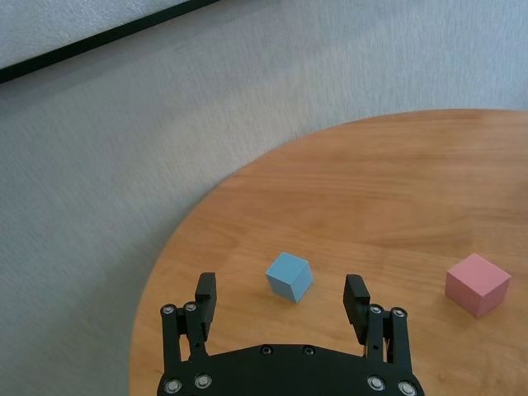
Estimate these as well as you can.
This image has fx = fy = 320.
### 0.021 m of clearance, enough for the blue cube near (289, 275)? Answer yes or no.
No.

